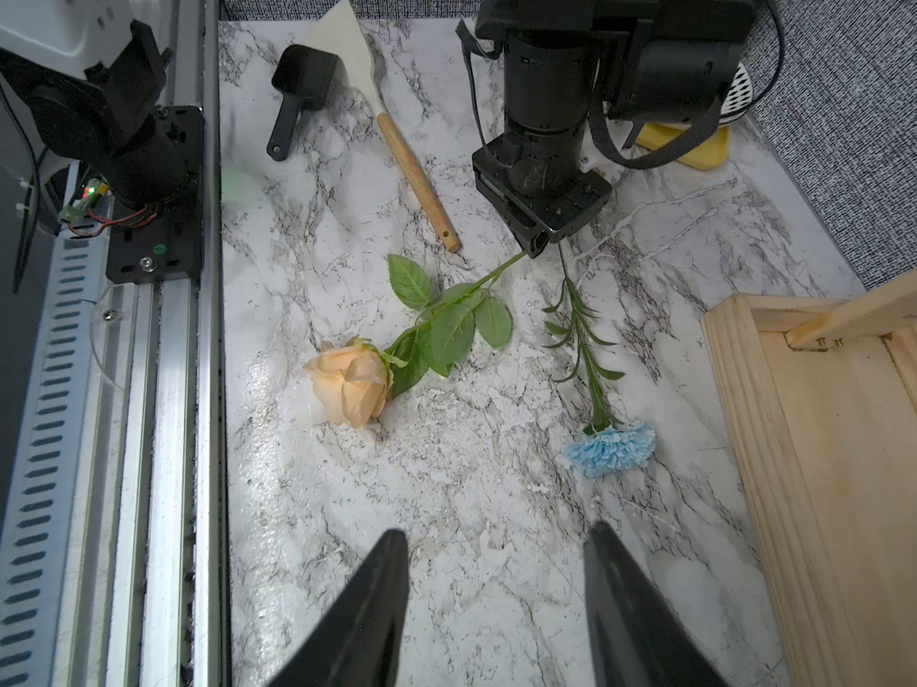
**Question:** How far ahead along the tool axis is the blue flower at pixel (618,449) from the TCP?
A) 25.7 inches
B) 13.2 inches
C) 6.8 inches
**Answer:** C

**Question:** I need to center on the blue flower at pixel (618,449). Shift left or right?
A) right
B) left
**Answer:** A

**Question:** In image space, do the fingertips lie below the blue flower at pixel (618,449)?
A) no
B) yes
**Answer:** B

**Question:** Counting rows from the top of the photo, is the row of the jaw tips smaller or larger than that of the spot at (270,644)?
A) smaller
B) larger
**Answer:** A

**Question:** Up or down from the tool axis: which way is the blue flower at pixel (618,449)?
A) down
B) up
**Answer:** A

